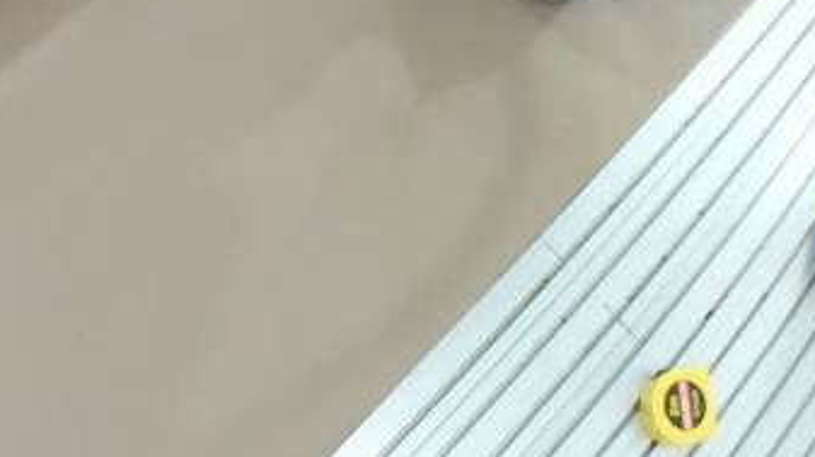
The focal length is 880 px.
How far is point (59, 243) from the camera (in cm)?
46.3
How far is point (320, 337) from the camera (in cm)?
48.2
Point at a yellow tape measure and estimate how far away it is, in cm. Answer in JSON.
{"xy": [680, 402], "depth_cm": 64.8}
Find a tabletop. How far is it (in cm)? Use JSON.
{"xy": [172, 264], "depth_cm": 47.3}
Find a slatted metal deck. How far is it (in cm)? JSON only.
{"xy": [729, 216], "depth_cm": 70.8}
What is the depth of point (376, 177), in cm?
50.4
